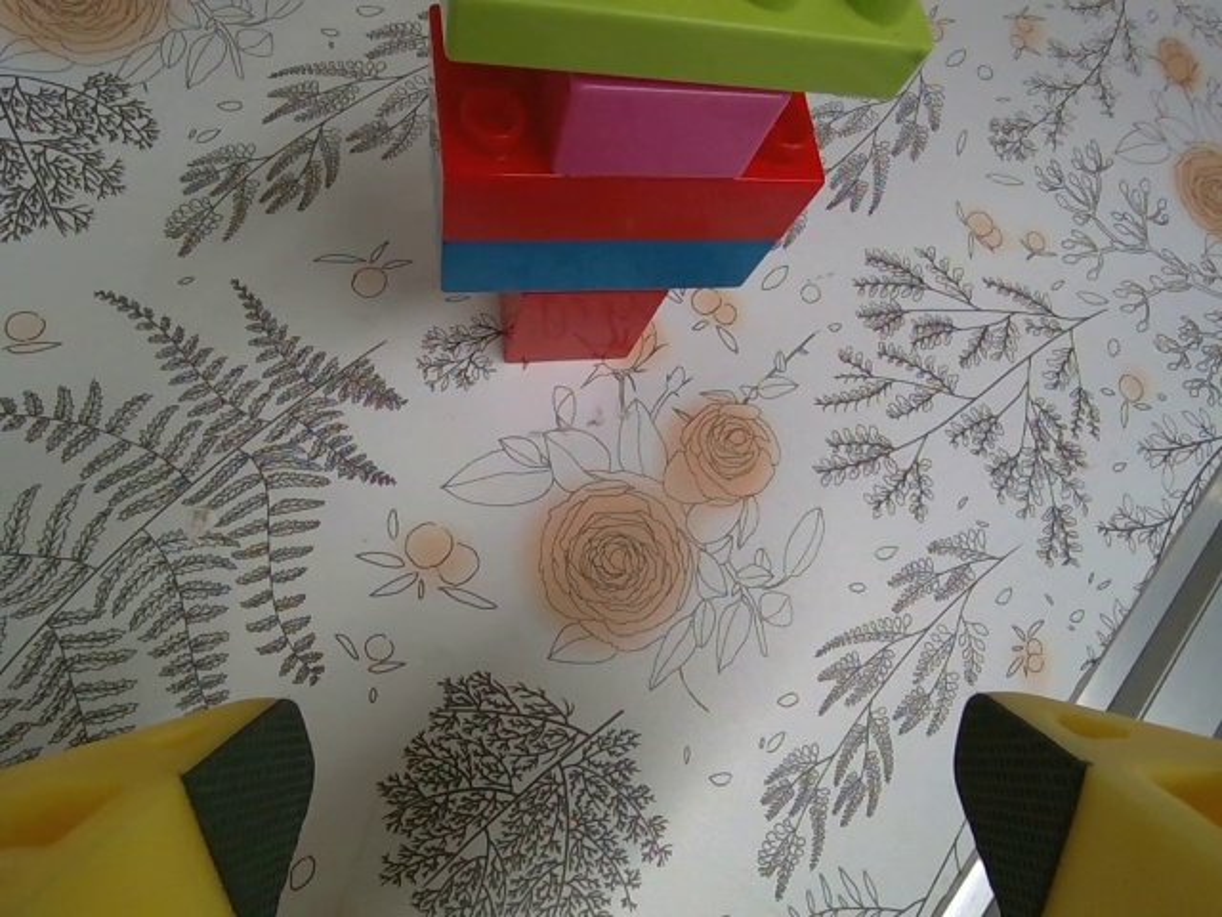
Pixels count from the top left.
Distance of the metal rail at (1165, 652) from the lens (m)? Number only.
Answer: 0.209
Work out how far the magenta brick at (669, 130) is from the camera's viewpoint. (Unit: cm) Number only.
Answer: 10.6
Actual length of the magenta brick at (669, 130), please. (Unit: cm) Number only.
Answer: 3.4
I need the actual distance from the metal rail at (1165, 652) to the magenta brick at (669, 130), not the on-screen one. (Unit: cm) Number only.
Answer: 20.7
